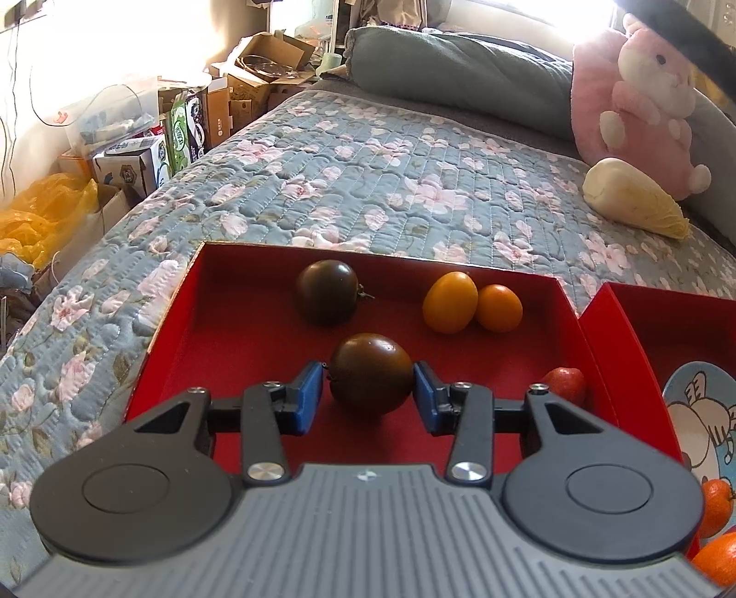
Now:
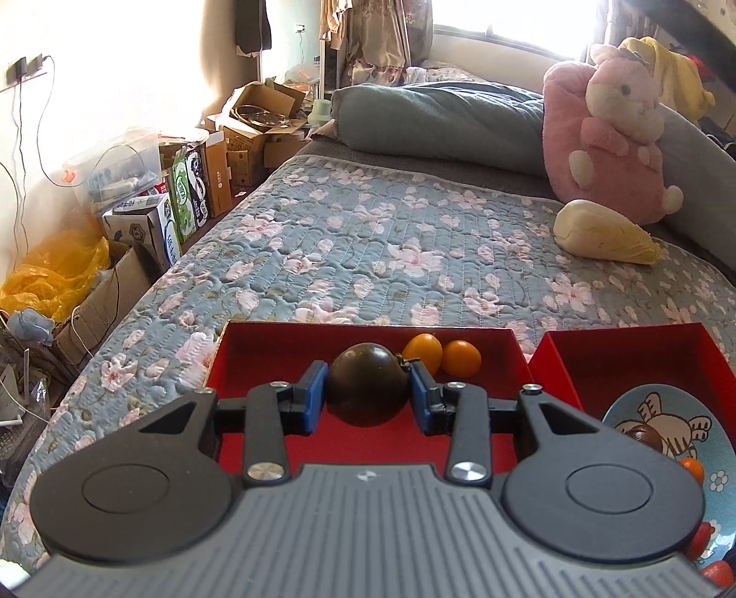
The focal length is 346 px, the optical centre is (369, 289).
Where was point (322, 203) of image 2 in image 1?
[330, 133]
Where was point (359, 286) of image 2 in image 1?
[371, 217]
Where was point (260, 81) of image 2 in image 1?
[269, 32]
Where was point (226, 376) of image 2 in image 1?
[195, 310]
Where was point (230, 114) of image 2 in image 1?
[236, 62]
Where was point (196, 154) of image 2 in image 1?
[197, 100]
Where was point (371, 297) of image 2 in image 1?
[386, 230]
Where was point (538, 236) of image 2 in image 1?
[567, 192]
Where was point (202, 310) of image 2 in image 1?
[178, 235]
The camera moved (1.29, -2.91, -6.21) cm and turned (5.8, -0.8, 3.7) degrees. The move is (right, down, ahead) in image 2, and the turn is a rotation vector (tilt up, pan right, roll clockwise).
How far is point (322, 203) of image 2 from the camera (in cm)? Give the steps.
In image 1: (330, 133)
Lens distortion: too large to triangulate
Depth ≈ 49.2 cm
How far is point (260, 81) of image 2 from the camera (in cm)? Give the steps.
In image 1: (269, 32)
Lens distortion: too large to triangulate
Depth ≈ 175.8 cm
